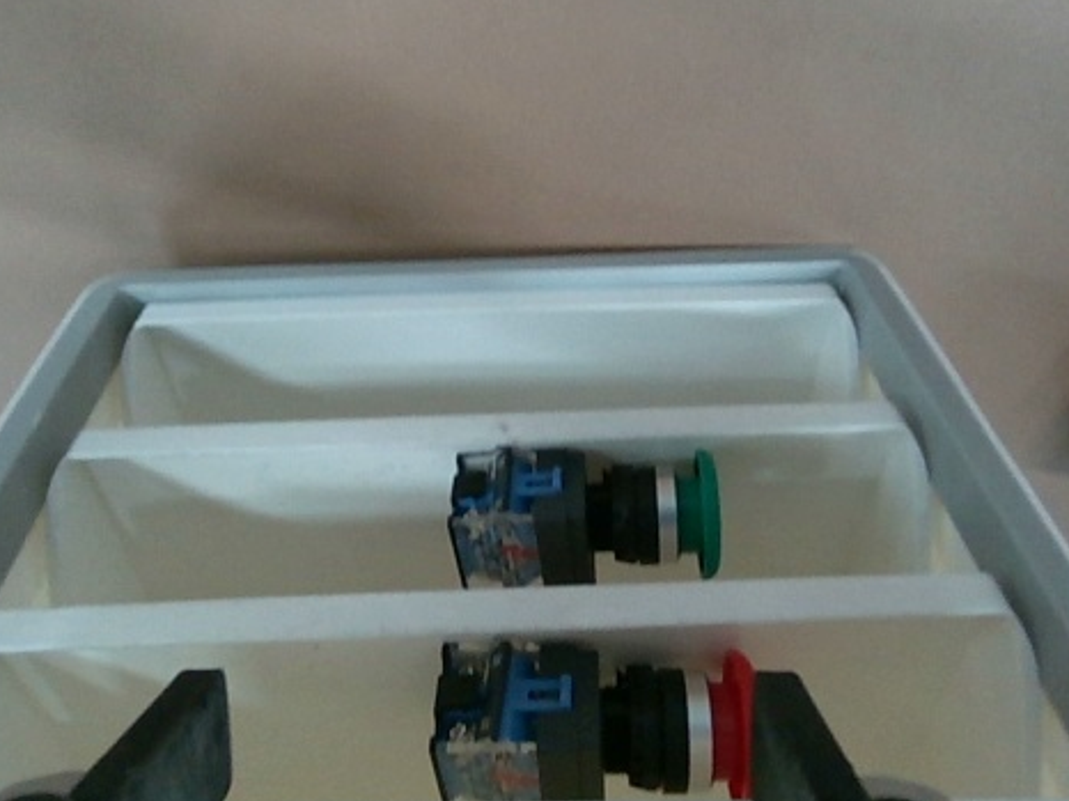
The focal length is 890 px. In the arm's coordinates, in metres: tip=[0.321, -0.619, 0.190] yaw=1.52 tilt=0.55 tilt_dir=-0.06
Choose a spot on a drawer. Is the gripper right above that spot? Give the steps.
Drawer: pixel (492, 278)
Spot straight below the gripper: (490, 722)
Offset right in the picture ≈ -0.009 m
Offset up in the picture ≈ -0.011 m, after correcting for the viewing angle (in raw pixels, the point is above the landing spot)
Picture right, in the arm's axes = (cos(yaw), sin(yaw)) = (cos(1.52), sin(1.52)) = (0.051, 0.999)
Picture up, in the arm's axes = (-sin(yaw), cos(yaw)) = (-0.999, 0.051)
Move = offset right · picture right + offset up · picture up = -0.009 · (0.051, 0.999) + (-0.011) · (-0.999, 0.051) = (0.011, -0.010) m
Target = tip + move = (0.321, -0.619) + (0.011, -0.010) = (0.332, -0.629) m
Length of the move = √(0.011² + (-0.010)²) = 0.015 m
Lined up (within 0.02 m)? 0.015 < 0.02, so yes
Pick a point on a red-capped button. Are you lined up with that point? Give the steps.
Red-capped button: pixel (595, 724)
Spot straight below the gripper: (490, 722)
Offset right in the picture ≈ 0.021 m
Offset up in the picture ≈ -0.039 m
Picture right, in the arm's axes = (cos(yaw), sin(yaw)) = (cos(1.52), sin(1.52)) = (0.051, 0.999)
Picture up, in the arm's axes = (-sin(yaw), cos(yaw)) = (-0.999, 0.051)
Move = offset right · picture right + offset up · picture up = 0.021 · (0.051, 0.999) + (-0.039) · (-0.999, 0.051) = (0.040, 0.019) m
Target = tip + move = (0.321, -0.619) + (0.040, 0.019) = (0.361, -0.600) m
Length of the move = √(0.040² + 0.019²) = 0.044 m
Lined up (within 0.02 m)? 0.044 ≥ 0.02, so no
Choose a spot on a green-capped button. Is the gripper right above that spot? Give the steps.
Green-capped button: pixel (586, 517)
Spot straight below the gripper: (490, 722)
Offset right in the picture ≈ 0.021 m
Offset up in the picture ≈ -0.033 m, after correcting for the viewing angle (in raw pixels, the point is above the landing spot)
Picture right, in the arm's axes = (cos(yaw), sin(yaw)) = (cos(1.52), sin(1.52)) = (0.051, 0.999)
Picture up, in the arm's axes = (-sin(yaw), cos(yaw)) = (-0.999, 0.051)
Move = offset right · picture right + offset up · picture up = 0.021 · (0.051, 0.999) + (-0.033) · (-0.999, 0.051) = (0.034, 0.019) m
Target = tip + move = (0.321, -0.619) + (0.034, 0.019) = (0.355, -0.600) m
Length of the move = √(0.034² + 0.019²) = 0.039 m
Lined up (within 0.02 m)? 0.039 ≥ 0.02, so no
